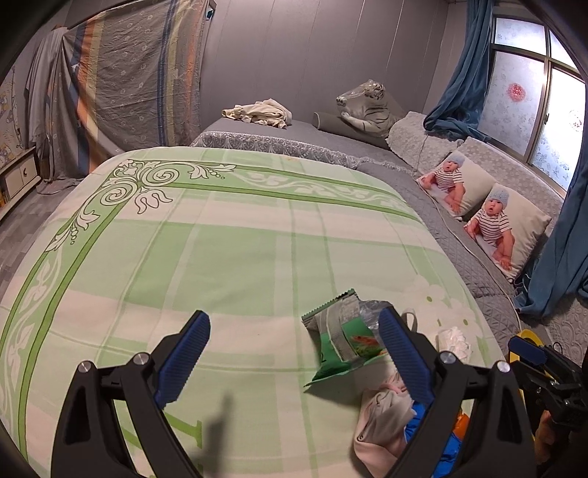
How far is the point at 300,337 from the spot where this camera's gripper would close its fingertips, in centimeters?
7.4

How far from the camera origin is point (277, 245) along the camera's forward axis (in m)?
0.276

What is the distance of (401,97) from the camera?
1772 mm

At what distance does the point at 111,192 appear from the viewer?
277 millimetres

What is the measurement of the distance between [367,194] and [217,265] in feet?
1.118

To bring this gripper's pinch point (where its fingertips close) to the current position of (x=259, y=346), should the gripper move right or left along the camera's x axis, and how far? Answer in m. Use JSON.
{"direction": "left", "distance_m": 0.029}

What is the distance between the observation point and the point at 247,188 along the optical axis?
0.365m

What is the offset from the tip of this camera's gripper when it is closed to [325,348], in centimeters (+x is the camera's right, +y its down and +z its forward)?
(2.2, 3.4, 1.7)

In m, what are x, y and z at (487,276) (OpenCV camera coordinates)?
(0.703, 0.097, 0.594)

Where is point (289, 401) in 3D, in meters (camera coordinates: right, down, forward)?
(-0.004, 0.114, 0.143)

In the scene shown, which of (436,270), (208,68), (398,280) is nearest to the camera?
(398,280)

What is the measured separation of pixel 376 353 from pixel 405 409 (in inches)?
1.79

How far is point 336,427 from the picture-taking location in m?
0.131

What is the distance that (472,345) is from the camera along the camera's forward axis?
0.199m

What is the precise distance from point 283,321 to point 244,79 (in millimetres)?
2162

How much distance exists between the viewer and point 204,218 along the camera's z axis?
0.283 m

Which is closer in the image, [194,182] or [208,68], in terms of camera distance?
[194,182]

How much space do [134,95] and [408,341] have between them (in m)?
2.011

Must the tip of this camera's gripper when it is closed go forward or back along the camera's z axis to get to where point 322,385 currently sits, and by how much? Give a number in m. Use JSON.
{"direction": "forward", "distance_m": 0.028}

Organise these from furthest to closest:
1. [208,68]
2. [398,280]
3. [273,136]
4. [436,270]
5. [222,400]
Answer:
[208,68], [273,136], [436,270], [398,280], [222,400]

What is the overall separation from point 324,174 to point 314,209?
15.5 centimetres

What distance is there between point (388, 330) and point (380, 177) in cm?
112.1

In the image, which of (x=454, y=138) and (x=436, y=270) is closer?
(x=436, y=270)

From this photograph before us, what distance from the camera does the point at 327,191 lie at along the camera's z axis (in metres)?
0.418

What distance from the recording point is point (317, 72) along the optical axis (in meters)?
1.600

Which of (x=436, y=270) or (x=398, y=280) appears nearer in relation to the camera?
(x=398, y=280)

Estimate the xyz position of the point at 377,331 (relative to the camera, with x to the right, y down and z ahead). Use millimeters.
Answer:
(53, 52, 131)
